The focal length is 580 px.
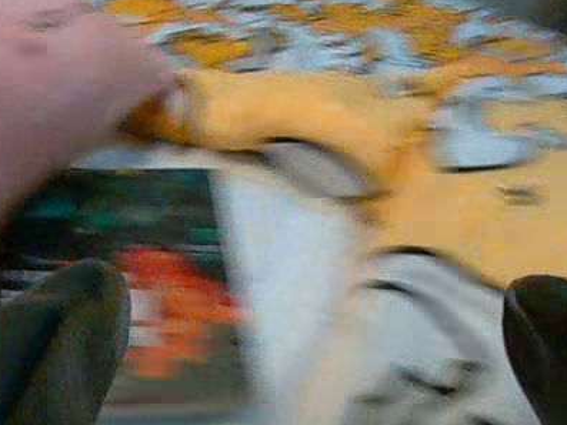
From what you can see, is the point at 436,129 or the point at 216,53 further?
the point at 216,53

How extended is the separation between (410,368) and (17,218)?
0.791ft

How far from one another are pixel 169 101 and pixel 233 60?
0.192m

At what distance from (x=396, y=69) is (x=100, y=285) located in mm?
675

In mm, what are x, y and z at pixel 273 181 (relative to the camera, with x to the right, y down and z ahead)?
(-8, -23, 440)

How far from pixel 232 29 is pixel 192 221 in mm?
462

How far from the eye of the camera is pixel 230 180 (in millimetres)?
435

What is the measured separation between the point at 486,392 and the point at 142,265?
0.201m

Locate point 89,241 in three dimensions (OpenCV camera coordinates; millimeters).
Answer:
(-114, 17, 336)

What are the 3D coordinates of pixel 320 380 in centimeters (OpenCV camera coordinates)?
(1.9, 8.6, 29.1)

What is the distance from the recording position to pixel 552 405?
0.089 meters

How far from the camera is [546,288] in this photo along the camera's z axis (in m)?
0.094

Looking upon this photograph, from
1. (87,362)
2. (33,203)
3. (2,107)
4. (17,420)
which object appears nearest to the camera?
(17,420)

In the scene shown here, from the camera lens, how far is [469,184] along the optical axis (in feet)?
1.253

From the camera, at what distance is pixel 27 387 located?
63 mm

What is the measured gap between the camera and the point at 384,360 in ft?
0.976

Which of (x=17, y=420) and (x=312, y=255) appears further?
(x=312, y=255)

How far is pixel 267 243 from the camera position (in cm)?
37.7

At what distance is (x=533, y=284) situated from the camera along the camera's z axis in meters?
0.098

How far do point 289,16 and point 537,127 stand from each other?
0.416m

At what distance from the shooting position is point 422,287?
12.96 inches

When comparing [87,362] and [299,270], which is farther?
[299,270]

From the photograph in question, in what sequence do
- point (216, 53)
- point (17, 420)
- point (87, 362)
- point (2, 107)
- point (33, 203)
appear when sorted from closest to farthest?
point (17, 420), point (87, 362), point (2, 107), point (33, 203), point (216, 53)
